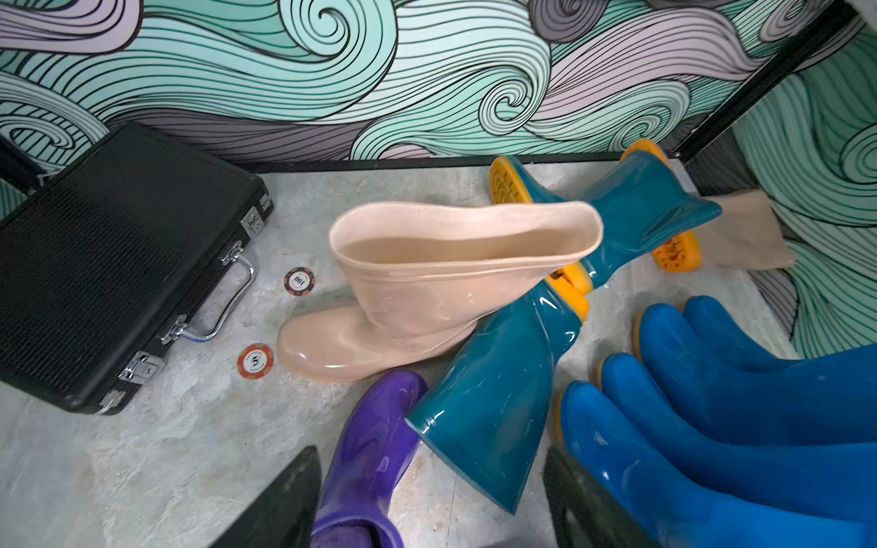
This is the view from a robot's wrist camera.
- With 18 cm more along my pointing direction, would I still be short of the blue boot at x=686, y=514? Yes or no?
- No
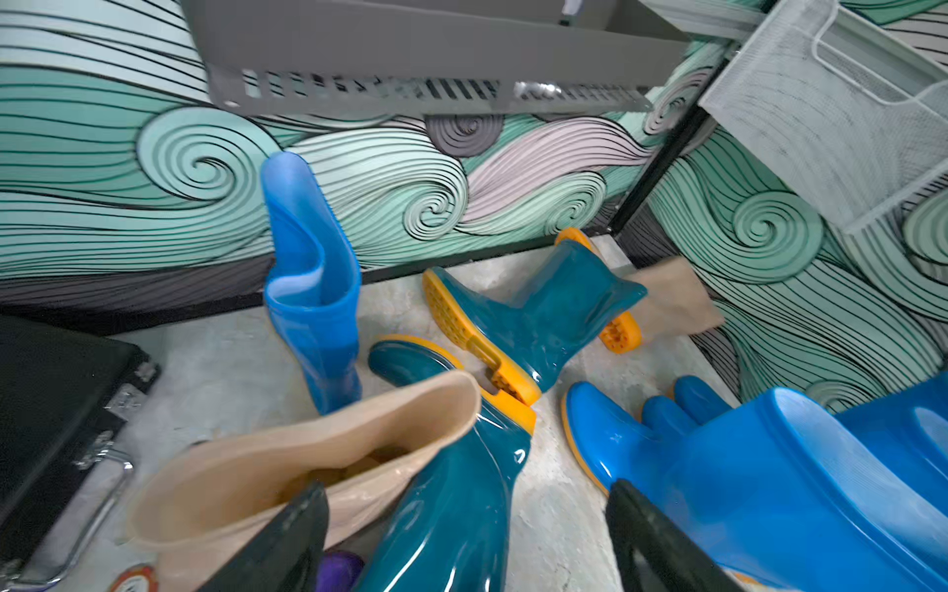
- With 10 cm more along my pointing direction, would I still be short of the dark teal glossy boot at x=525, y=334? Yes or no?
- Yes
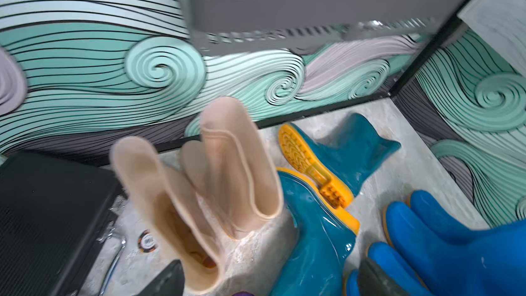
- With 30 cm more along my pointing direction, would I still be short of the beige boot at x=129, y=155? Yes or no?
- No
